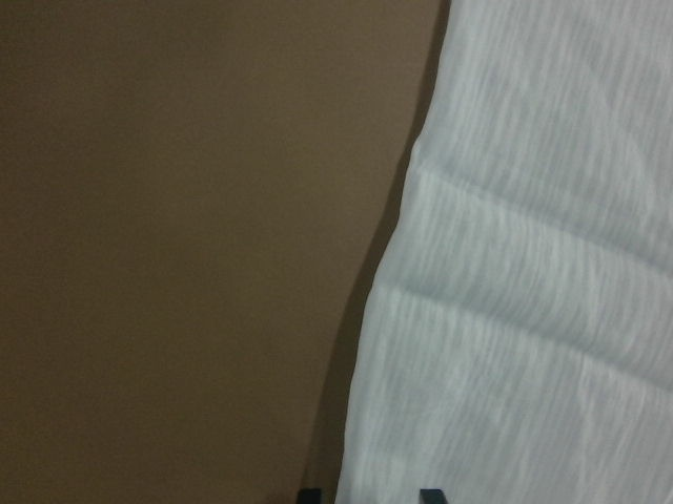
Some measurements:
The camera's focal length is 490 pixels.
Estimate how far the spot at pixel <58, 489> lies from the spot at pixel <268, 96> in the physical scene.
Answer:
About 14.1cm, straight-line.
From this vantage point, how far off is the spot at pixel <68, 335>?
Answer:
It's roughly 15.0cm from the lens.
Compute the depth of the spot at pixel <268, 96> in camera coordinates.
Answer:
16.8cm or so.
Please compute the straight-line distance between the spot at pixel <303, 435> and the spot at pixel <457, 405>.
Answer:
My estimate is 5.4cm.
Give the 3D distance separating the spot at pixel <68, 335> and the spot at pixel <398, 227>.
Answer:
About 11.1cm.
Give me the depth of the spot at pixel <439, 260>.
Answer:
It's 17.0cm away.
